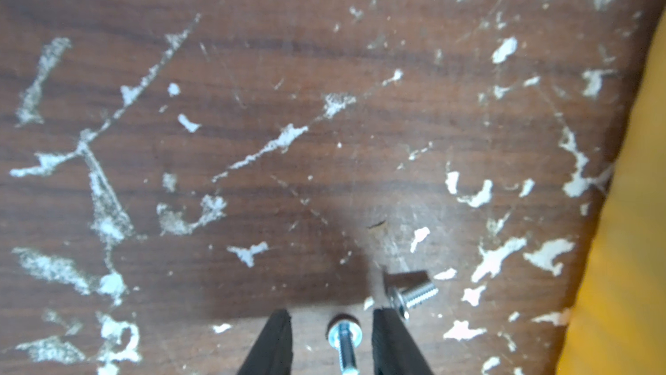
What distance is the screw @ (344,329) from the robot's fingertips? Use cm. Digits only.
1.2

